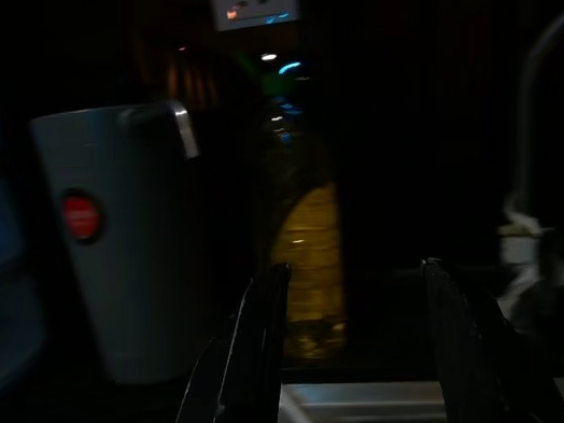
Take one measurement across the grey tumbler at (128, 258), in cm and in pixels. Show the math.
Real span ≈ 23.6 cm
Endpoints: (107, 107), (146, 383)
Span in pixels = √((146 - 107)² + (383 - 107)²) = 279 px
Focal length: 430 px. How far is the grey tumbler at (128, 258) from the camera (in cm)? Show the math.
Distance from the camera = focal length × real span / span in pixels = 430 × 23.6 / 279 = 36.4 cm
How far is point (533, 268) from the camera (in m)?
0.352
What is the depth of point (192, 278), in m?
0.380
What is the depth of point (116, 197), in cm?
33.6
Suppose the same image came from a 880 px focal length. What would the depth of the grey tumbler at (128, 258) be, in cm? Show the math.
Distance from the camera = focal length × real span / span in pixels = 880 × 23.6 / 279 = 74.4 cm
